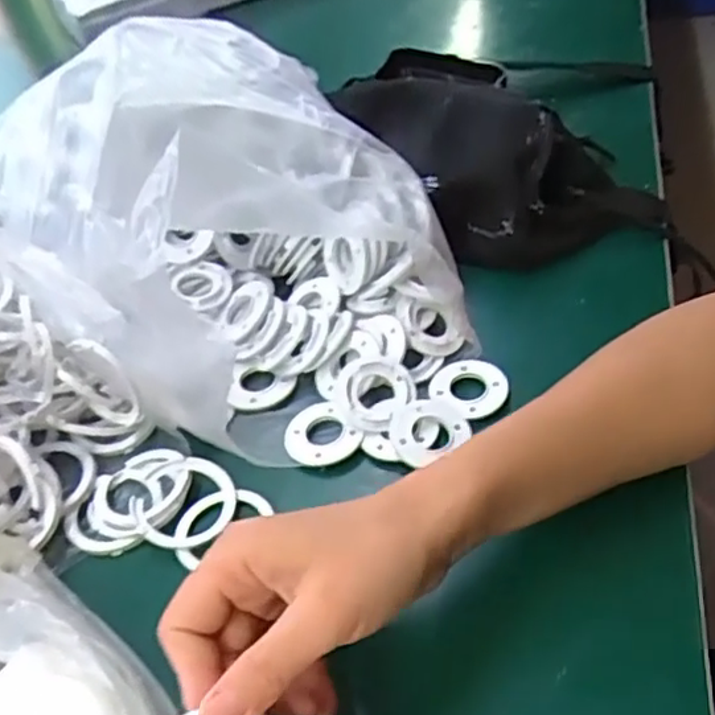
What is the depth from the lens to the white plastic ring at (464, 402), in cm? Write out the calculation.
Edges: (427, 390), (509, 390)
Physical span across the view ≈ 4.8 cm
Span in pixels = 509 - 427 = 82 px
Focal length ≈ 750 px
Depth = focal length · physical span / span in pixels = 750 · 4.8 / 82 = 43.9 cm
